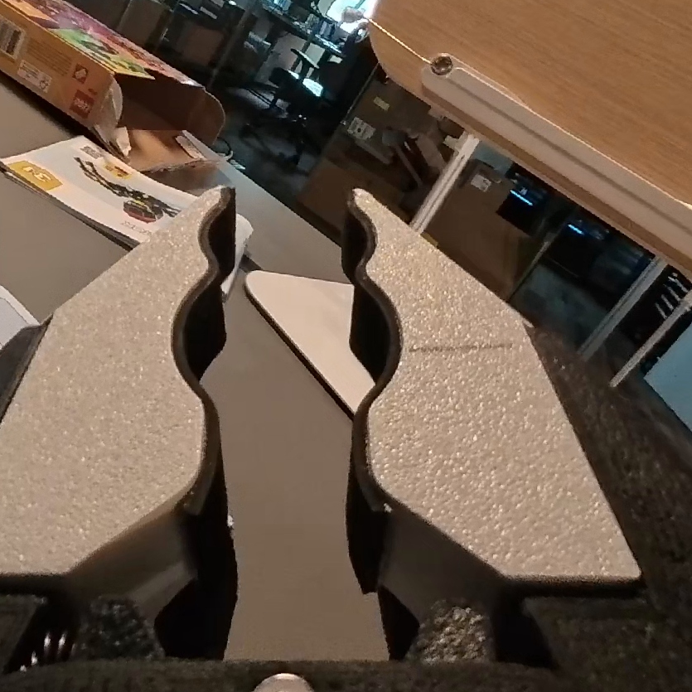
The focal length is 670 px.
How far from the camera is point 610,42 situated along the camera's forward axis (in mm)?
346

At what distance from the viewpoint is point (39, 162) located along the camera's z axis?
0.36m

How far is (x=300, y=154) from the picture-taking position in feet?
14.36

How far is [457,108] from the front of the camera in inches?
14.07

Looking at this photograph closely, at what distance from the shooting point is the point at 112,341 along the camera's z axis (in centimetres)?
9.1

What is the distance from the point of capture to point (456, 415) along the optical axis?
8.4cm

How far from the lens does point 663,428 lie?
4.01 metres
